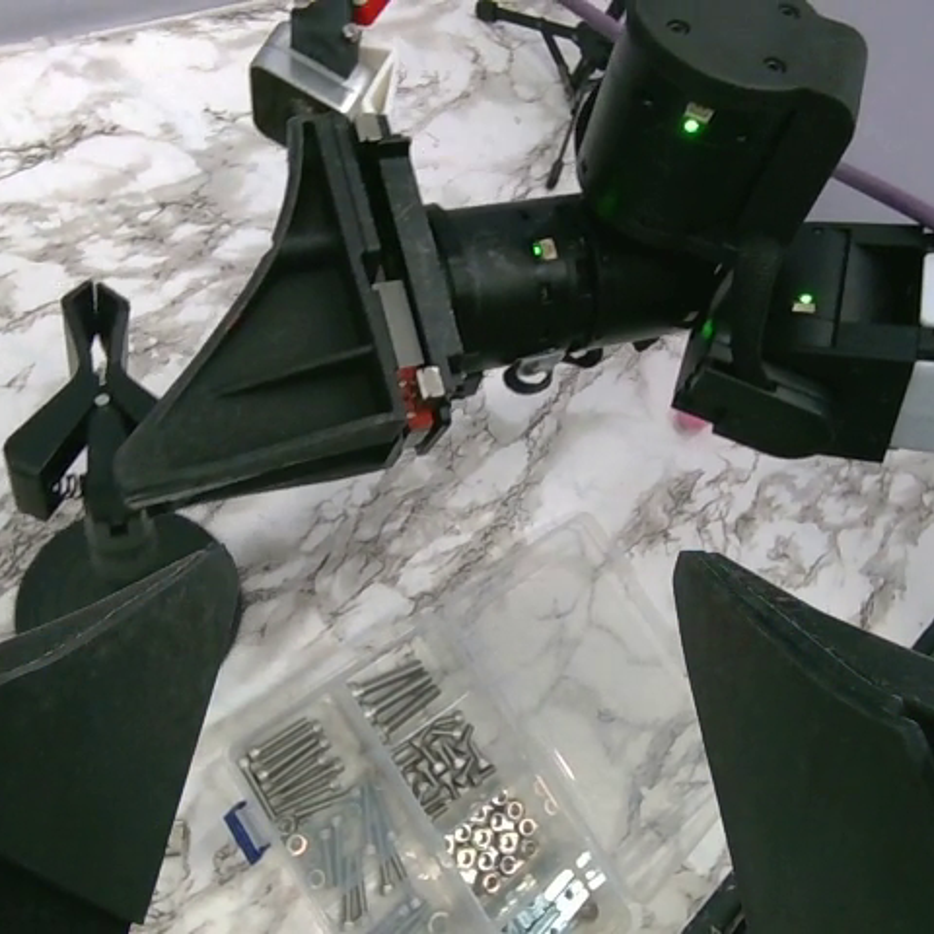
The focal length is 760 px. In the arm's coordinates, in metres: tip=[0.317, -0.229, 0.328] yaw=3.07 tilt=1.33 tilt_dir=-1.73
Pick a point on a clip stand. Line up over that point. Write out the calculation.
Clip stand: pixel (65, 574)
Where the gripper would land: (281, 738)
Gap right in the picture ~ -0.119 m
Gap up in the picture ~ 0.073 m
Picture right, in the arm's axes = (cos(yaw), sin(yaw)) = (cos(3.07), sin(3.07)) = (-0.997, 0.072)
Picture up, in the arm's axes = (-sin(yaw), cos(yaw)) = (-0.072, -0.997)
Move = gap right * picture right + gap up * picture up = -0.119 * (-0.997, 0.072) + 0.073 * (-0.072, -0.997) = (0.113, -0.081) m
Target = tip + move = (0.317, -0.229) + (0.113, -0.081) = (0.430, -0.310) m
Length of the move = sqrt(0.113**2 + (-0.081)**2) = 0.139 m
Lined up before the move (within 0.02 m)? 0.139 >= 0.02, so no
